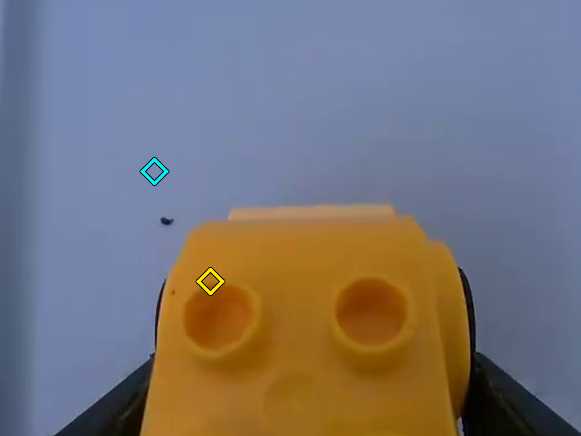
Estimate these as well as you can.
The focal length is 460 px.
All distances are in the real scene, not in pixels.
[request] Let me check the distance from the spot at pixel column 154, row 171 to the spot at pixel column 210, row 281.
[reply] 6.8 centimetres
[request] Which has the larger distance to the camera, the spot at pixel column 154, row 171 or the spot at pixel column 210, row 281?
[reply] the spot at pixel column 154, row 171
